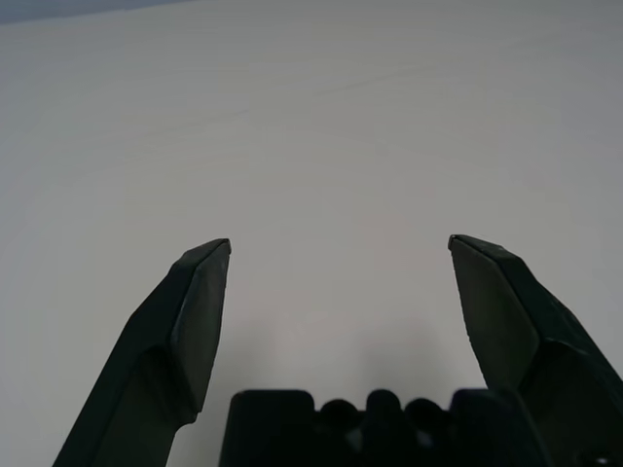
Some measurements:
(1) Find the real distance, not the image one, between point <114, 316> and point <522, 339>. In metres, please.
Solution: 0.199 m
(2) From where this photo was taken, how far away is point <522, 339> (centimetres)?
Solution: 8.4 cm
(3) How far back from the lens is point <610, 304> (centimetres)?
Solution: 20.1 cm
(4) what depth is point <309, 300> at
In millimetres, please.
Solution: 215 mm
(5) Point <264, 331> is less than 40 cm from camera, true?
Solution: Yes
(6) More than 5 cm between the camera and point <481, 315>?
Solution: Yes
